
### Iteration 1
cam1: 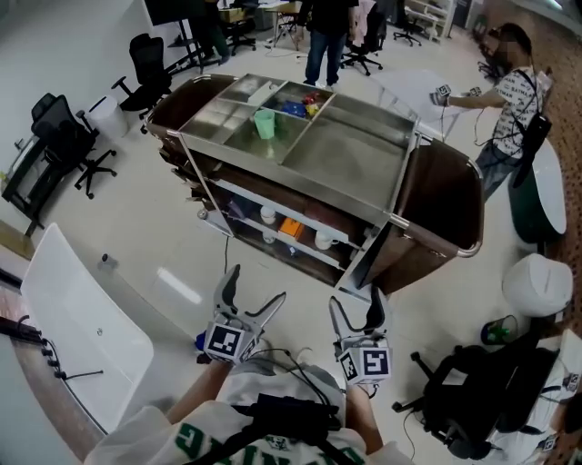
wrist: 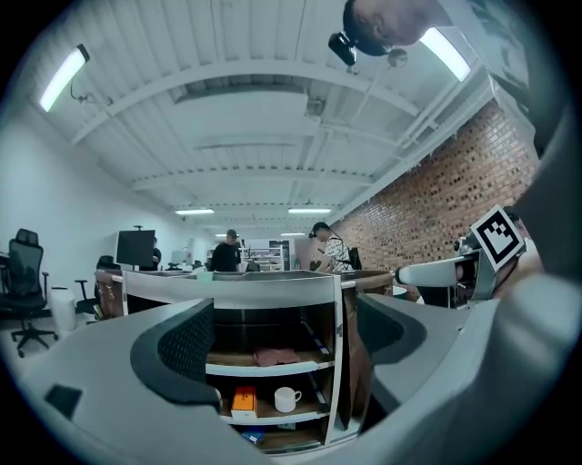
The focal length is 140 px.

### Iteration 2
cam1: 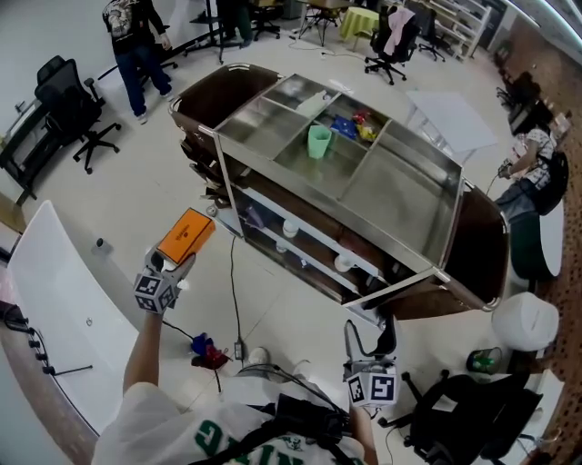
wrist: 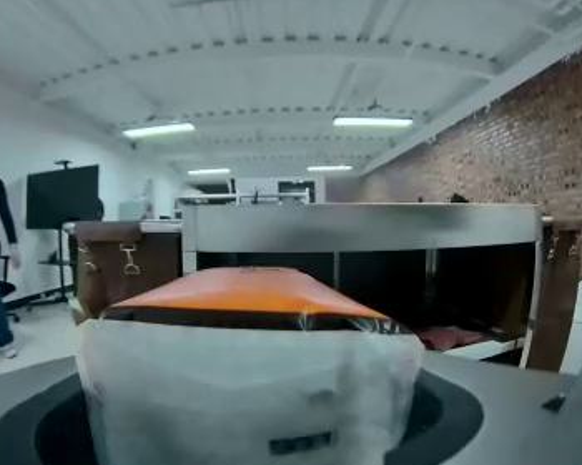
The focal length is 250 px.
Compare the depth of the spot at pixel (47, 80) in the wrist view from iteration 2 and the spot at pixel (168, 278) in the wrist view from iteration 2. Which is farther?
the spot at pixel (47, 80) in the wrist view from iteration 2

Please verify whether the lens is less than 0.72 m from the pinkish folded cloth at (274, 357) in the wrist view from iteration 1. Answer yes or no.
yes

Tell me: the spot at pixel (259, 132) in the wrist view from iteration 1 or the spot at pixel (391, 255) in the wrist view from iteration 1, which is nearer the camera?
the spot at pixel (259, 132) in the wrist view from iteration 1

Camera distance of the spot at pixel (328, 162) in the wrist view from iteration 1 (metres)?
2.5 m

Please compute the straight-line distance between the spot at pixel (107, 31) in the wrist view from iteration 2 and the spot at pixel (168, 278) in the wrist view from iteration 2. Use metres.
2.8 m

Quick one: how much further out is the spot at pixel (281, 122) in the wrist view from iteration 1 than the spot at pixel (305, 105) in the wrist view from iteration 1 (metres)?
0.2 m

